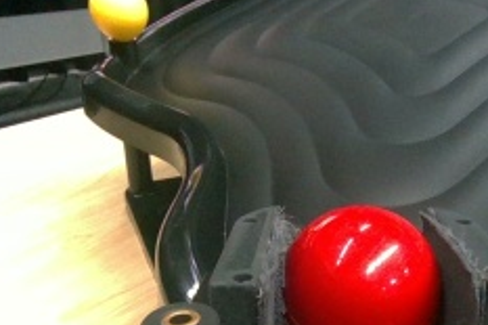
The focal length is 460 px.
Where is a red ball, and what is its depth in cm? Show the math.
Pixel: (361, 261)
Edge pixels: (285, 289), (438, 289)
Size in the image = 438 - 285 = 153 px
Actual size ≈ 2.9 cm
Depth = focal length × actual size / size in the image = 460 × 2.9 / 153 = 8.7 cm
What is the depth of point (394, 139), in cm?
18.5
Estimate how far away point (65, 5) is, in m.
1.620
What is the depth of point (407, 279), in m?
0.082
